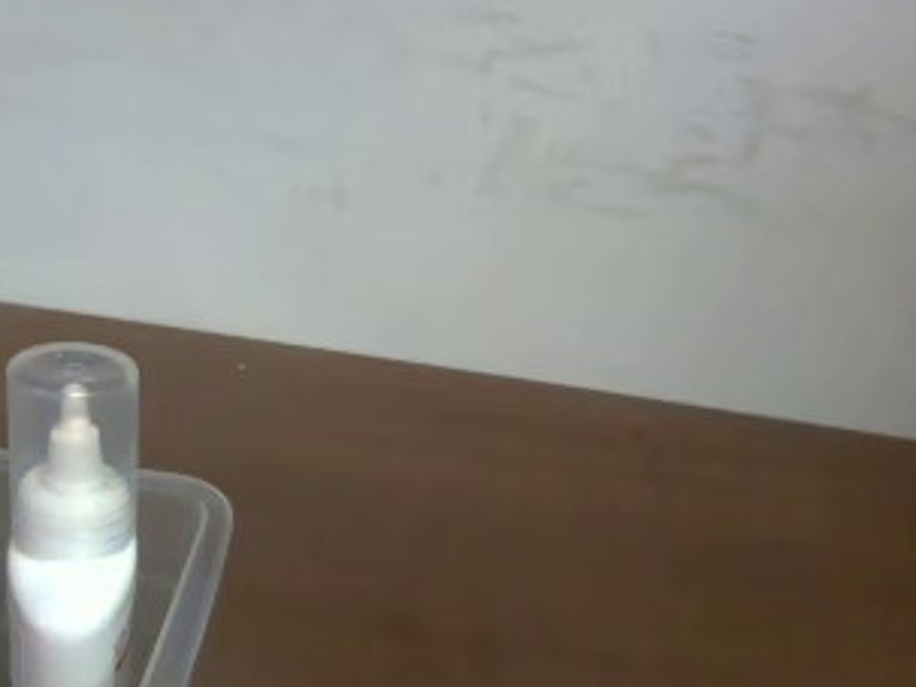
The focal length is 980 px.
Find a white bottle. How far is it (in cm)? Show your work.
Position in the image: (74, 531)
Edge pixels: (10, 602), (131, 602)
Apparent size = 131 - 10 = 121 px
Physical size: about 2.8 cm
Distance from the camera = focal length * physical size / apparent size = 980 * 2.8 / 121 = 22.7 cm
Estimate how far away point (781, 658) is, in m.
0.411
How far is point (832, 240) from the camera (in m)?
0.570
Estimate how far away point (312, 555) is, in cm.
43.7
